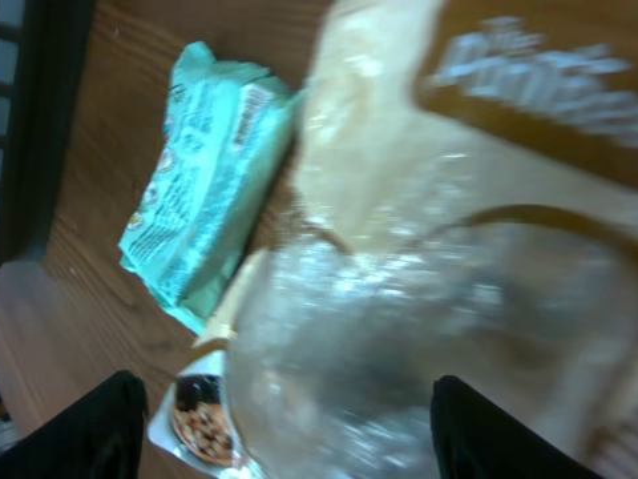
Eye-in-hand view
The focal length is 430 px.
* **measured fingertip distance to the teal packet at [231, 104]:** 14 cm
